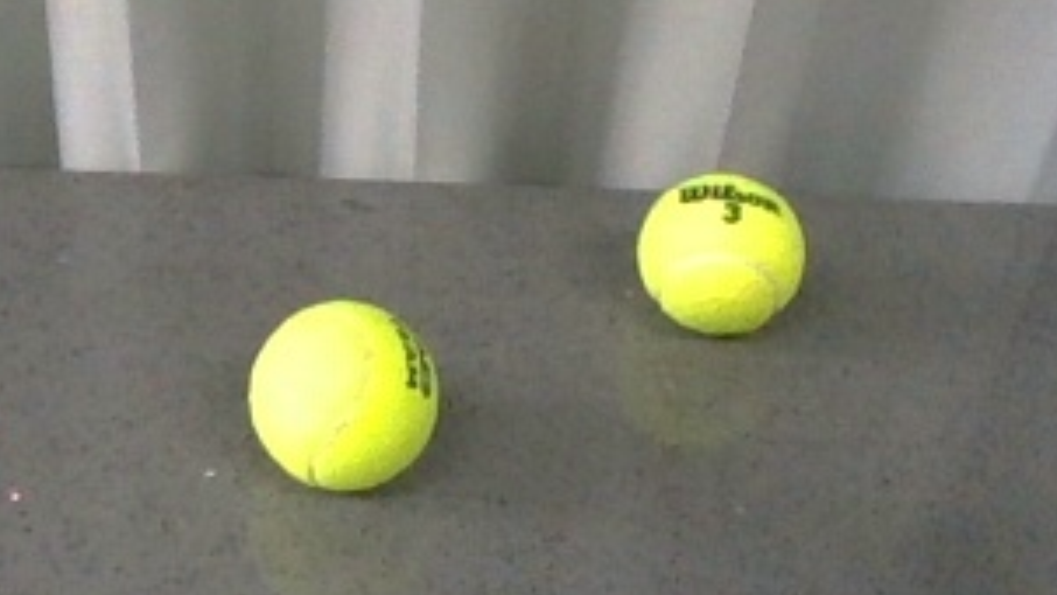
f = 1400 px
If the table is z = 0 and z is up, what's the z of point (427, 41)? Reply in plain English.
Point (427, 41) is 81 mm above the table.
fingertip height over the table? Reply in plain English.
The tool tip's height over the table is 270 mm.
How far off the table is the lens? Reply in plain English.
The lens's height over the table is 340 mm.
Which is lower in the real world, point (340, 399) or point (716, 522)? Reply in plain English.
Of point (340, 399) and point (716, 522), point (716, 522) is lower.
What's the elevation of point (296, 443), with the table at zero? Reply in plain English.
Point (296, 443) is 30 mm above the table.
